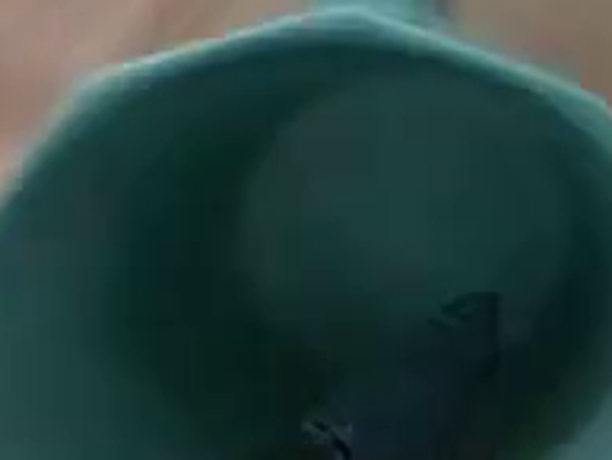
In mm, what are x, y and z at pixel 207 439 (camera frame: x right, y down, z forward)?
(-14, 32, 170)

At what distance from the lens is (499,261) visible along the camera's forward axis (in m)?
0.192

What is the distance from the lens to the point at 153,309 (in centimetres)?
16.8

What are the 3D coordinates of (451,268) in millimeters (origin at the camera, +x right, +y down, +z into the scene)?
(28, 7, 195)

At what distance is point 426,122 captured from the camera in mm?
188

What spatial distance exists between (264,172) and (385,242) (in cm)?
2.6

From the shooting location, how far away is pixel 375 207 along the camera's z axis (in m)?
0.194

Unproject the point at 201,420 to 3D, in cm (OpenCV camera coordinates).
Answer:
(-1.5, 3.0, 17.1)

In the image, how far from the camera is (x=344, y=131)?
19.1 centimetres

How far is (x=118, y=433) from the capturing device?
15.4 cm

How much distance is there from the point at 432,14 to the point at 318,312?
61mm

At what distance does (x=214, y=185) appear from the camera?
0.602ft

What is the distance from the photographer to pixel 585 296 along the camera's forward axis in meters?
0.177

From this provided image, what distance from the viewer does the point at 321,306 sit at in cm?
20.1
